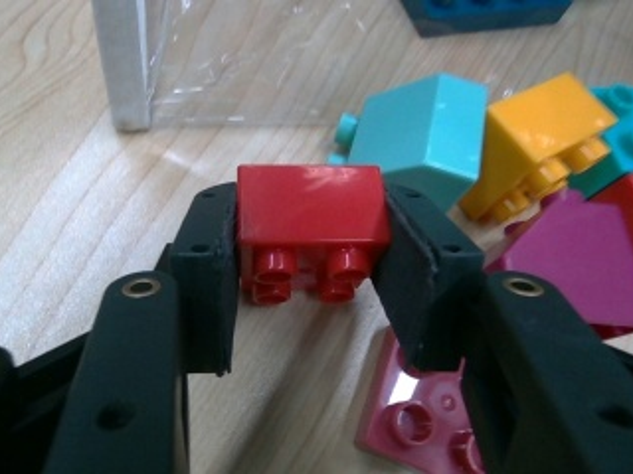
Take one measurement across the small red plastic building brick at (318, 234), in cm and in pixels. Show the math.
Actual size ≈ 3.1 cm
Edge pixels: (238, 234), (390, 234)
Size in the image = 390 - 238 = 152 px
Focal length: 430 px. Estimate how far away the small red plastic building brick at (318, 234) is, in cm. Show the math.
Distance from the camera = focal length * actual size / size in the image = 430 * 3.1 / 152 = 8.8 cm
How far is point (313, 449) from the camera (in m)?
0.099
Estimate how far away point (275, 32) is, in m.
0.157
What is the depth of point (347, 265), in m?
0.086
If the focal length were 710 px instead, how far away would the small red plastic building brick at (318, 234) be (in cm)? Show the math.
Distance from the camera = focal length * actual size / size in the image = 710 * 3.1 / 152 = 14.5 cm
